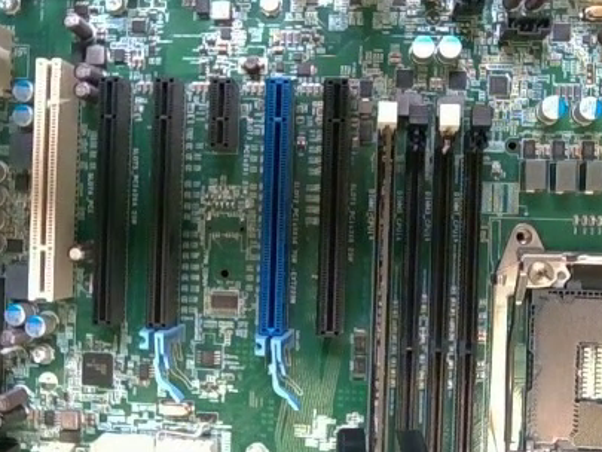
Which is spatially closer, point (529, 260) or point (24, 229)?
point (529, 260)

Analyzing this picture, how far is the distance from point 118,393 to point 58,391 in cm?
2.3

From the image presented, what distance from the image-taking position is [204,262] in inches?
8.64

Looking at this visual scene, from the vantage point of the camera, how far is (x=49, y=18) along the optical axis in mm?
226

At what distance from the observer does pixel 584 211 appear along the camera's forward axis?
0.662 ft

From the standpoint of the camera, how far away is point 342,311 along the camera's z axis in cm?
20.8

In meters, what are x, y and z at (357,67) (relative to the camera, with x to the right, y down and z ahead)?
(0.021, -0.058, 0.213)

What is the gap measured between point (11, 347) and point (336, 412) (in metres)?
0.121

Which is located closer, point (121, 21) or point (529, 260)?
point (529, 260)

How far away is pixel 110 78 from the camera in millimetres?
213

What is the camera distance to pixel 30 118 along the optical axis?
0.218 metres

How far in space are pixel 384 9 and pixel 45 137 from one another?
0.130m

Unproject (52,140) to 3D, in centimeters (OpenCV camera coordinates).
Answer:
(-8.7, -3.0, 21.0)

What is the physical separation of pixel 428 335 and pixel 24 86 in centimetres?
17.2

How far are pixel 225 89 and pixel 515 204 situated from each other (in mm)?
111

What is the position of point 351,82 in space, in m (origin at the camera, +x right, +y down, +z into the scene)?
(0.019, -0.052, 0.213)

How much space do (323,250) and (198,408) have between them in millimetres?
76

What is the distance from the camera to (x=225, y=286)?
21.8cm

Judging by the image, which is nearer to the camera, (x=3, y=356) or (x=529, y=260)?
(x=529, y=260)

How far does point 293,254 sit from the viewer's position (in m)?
0.215

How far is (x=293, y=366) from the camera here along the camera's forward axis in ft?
0.705
